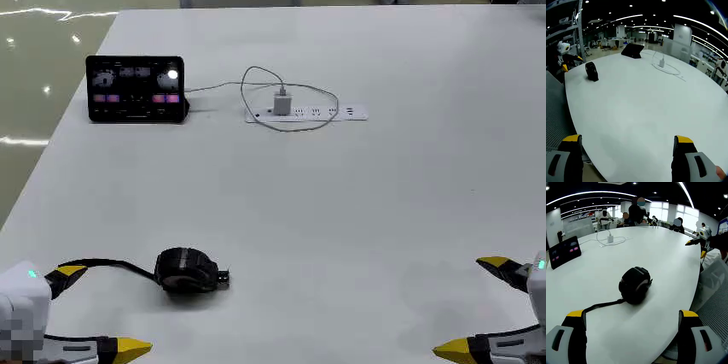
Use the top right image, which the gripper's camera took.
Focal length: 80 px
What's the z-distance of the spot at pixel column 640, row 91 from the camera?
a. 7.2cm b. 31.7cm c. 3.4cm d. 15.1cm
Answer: b
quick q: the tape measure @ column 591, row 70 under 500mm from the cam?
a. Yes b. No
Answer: a
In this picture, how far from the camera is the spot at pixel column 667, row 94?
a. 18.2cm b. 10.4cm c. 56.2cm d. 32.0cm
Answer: d
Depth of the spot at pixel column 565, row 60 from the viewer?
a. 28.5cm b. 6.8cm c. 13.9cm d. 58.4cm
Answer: a
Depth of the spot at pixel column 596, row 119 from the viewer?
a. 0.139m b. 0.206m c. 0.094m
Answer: b
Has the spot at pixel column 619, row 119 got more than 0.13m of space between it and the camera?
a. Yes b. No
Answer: a
